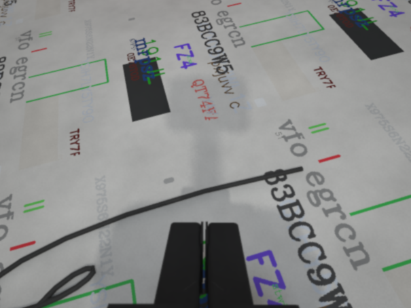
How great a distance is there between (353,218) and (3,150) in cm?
25.0

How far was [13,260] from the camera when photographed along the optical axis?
18.2cm

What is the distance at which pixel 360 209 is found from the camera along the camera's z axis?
0.593 ft

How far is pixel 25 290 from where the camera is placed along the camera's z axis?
17.1cm

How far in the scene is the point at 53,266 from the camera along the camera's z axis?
178 millimetres

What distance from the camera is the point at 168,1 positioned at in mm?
331

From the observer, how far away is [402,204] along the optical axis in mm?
181

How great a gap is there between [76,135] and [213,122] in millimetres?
105

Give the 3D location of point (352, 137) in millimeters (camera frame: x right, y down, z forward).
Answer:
(102, -12, 210)

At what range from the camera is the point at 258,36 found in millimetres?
283

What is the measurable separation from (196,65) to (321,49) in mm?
110

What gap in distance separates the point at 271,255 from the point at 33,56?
0.284 metres

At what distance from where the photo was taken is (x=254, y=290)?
16.1 cm

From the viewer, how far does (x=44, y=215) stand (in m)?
0.197

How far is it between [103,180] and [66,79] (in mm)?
120

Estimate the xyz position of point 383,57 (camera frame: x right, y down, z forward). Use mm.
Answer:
(149, -80, 252)

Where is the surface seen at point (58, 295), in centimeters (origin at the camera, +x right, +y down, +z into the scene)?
(-8.0, 7.7, 16.5)

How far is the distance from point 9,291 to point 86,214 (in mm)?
57
